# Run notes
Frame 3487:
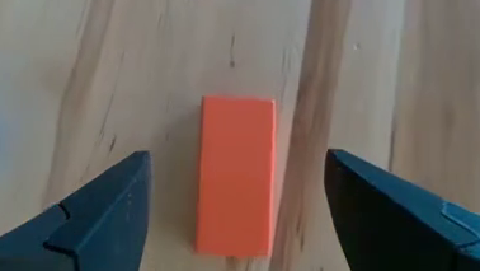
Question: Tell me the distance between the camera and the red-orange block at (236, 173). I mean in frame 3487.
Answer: About 15.9 centimeters.

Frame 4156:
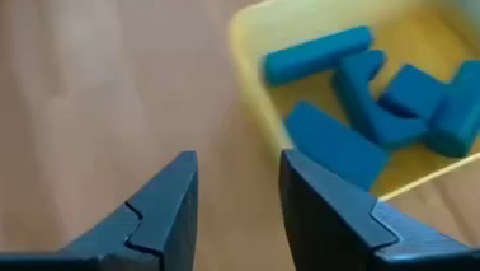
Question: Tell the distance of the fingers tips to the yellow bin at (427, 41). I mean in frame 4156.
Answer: About 26.4 centimeters.

